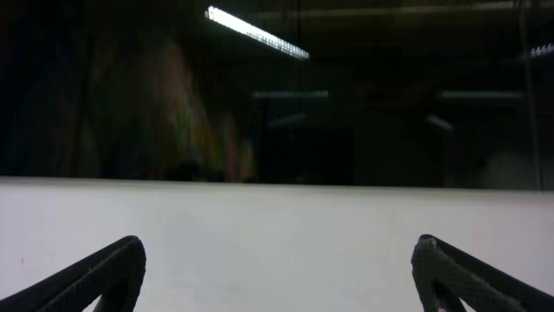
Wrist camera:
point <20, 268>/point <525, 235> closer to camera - point <525, 235>
